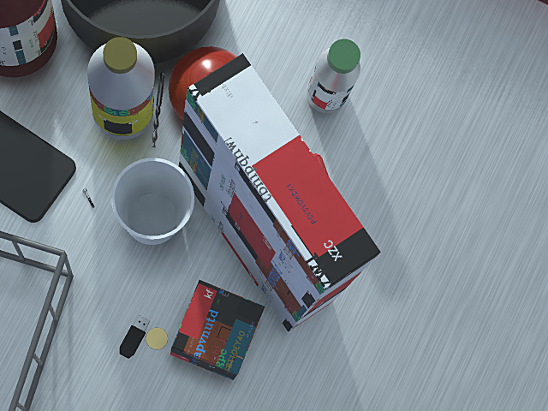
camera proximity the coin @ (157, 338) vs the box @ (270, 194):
box
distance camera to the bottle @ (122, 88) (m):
1.31
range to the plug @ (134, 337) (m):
1.41
